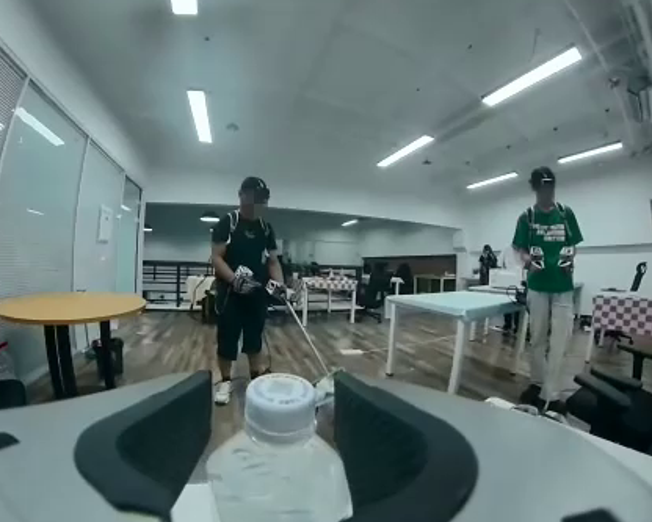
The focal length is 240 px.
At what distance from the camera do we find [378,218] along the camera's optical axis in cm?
572.2

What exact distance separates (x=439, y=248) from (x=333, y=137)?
446.4 cm

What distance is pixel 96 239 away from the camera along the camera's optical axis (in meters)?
2.028

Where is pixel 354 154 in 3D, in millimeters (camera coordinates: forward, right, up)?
(5211, 722, 2396)

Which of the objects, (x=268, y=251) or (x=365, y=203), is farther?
(x=365, y=203)

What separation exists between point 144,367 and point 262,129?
4315 mm

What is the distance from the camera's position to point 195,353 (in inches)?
90.72

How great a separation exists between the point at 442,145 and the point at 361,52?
2.817 metres

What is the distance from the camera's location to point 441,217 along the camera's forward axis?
21.194ft

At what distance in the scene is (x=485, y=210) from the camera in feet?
19.283

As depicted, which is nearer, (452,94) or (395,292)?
(452,94)

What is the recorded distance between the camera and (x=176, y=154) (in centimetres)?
396.2

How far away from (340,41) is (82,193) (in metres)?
3.562

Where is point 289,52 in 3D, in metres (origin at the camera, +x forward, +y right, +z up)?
(2.454, -0.331, 2.693)

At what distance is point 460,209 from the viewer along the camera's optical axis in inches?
265.67

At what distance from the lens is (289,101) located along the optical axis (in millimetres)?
3423

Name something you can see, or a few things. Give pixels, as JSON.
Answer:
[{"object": "small clear water bottle", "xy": [276, 513]}]

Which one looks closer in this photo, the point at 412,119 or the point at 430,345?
the point at 430,345
